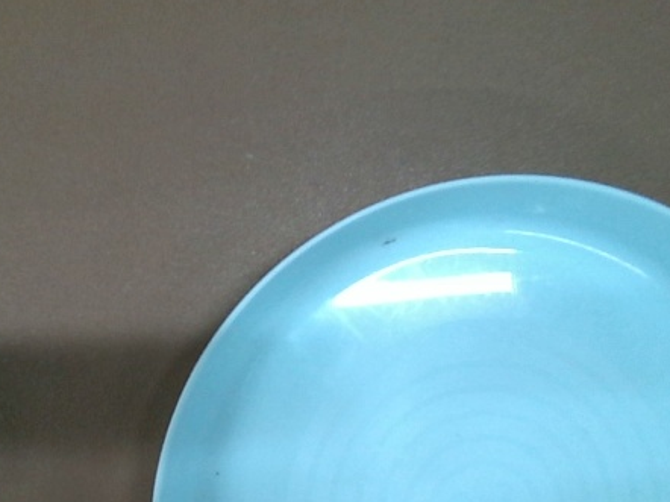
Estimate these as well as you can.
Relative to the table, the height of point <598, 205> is 0.02 m.
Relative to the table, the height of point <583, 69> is 0.00 m.
